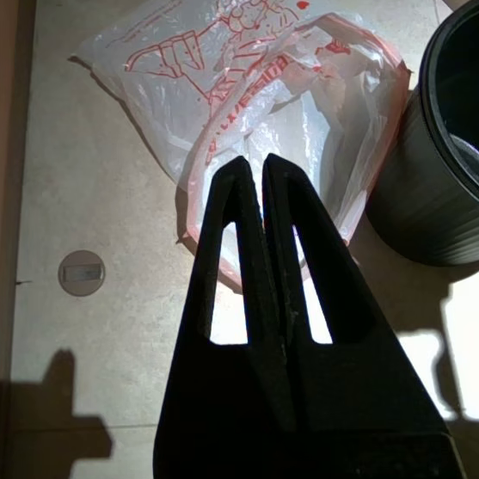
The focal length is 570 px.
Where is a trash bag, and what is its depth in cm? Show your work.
Position in the image: (247, 75)
Edges: (164, 169), (382, 40)
Apparent size = √((382 - 164)² + (169 - 40)²) = 253 px
Real size ≈ 32.8 cm
Depth = focal length · real size / apparent size = 570 · 32.8 / 253 = 73.9 cm
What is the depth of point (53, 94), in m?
0.85
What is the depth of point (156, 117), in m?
0.78
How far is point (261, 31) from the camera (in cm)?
79.5
